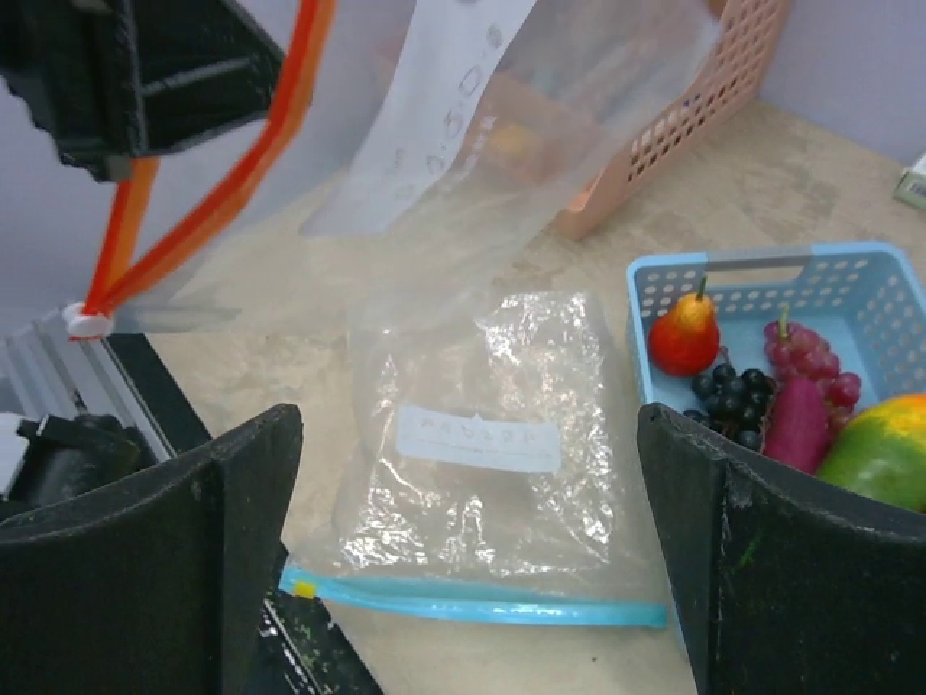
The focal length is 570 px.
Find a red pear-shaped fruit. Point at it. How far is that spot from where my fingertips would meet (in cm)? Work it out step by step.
Where the fingertips would meet: pixel (468, 415), depth: about 15.0 cm
Red pear-shaped fruit: pixel (683, 338), depth: about 44.5 cm
Ahead = object depth - fingertip depth = 44.5 - 15.0 = 29.5 cm
Right of the fingertips: about 16.7 cm
Down from the fingertips: about -2.9 cm
Total distance = sqrt(ahead^2 + right^2 + down^2) = sqrt(29.5^2 + 16.7^2 + (-2.9)^2) = 34.0 cm
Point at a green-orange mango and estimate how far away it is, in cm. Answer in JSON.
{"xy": [883, 456], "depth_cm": 34.2}
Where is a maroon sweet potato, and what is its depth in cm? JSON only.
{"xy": [799, 426], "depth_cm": 39.6}
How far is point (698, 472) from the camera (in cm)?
11.0
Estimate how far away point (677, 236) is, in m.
0.571
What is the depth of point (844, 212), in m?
0.563
